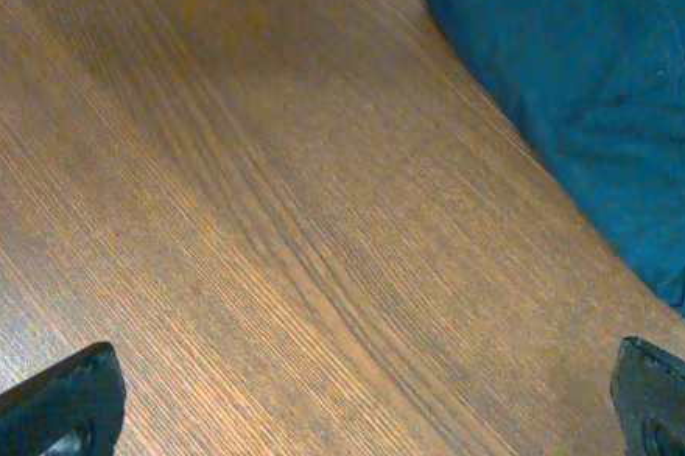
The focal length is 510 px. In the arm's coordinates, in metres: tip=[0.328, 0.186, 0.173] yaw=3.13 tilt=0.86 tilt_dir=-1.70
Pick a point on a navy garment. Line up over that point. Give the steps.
Navy garment: at (679, 94)
Going straight down, the gripper lands at: (322, 389)
Offset right in the image ≈ 0.216 m
Offset up in the image ≈ 0.177 m
Image right, in the arm's axes = (cos(yaw), sin(yaw)) = (cos(3.13), sin(3.13)) = (-1.000, 0.012)
Image up, in the arm's axes = (-sin(yaw), cos(yaw)) = (-0.012, -1.000)
Move = offset right × image right + offset up × image up = 0.216 × (-1.000, 0.012) + 0.177 × (-0.012, -1.000) = (-0.218, -0.174) m
Goal = tip + move = (0.328, 0.186) + (-0.218, -0.174) = (0.110, 0.012) m
Distance to move = √((-0.218)² + (-0.174)²) = 0.279 m
Lined up to begin with (within 0.02 m)? 0.279 ≥ 0.02, so no
